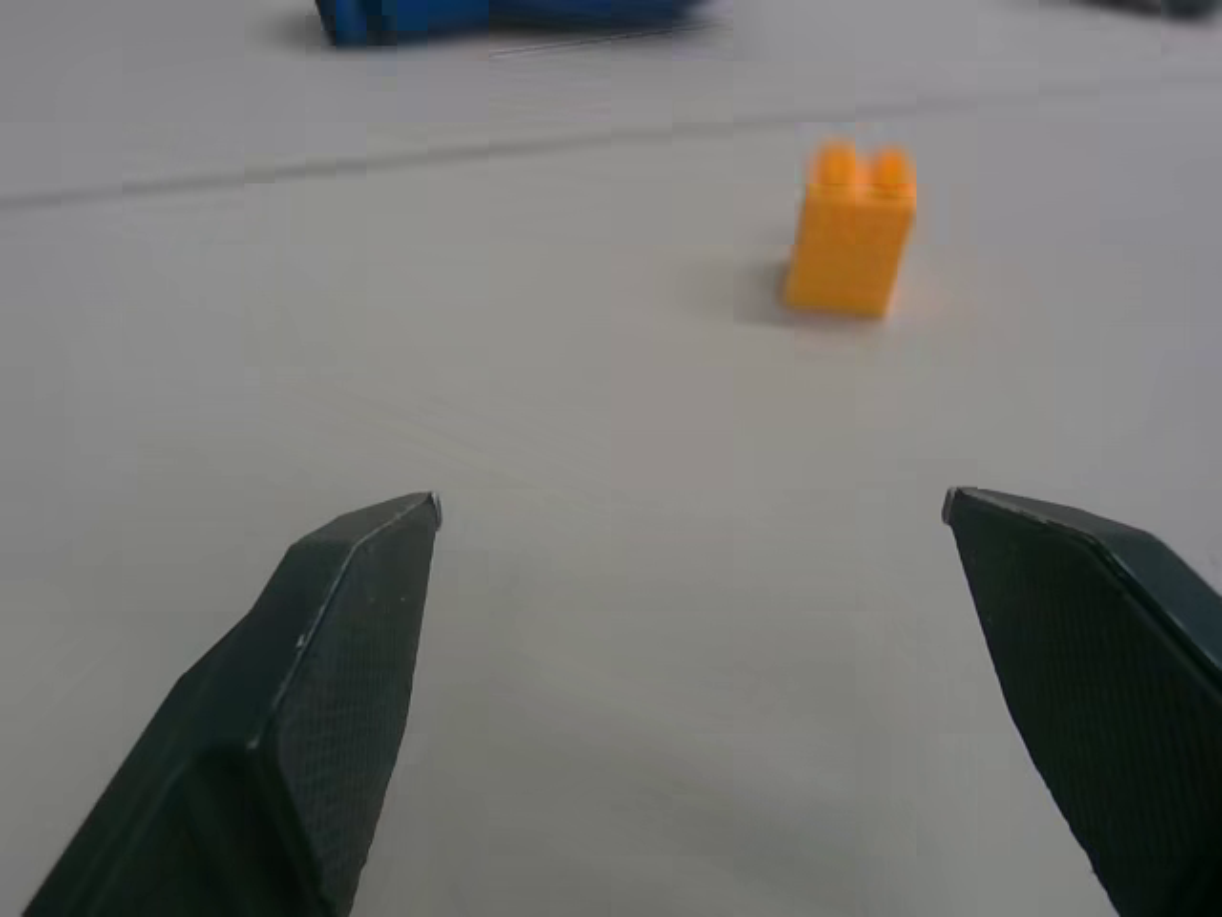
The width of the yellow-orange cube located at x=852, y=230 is 1.2 in.
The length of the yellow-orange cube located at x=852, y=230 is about 1.8 in.
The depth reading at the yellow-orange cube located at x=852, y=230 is 8.3 in.
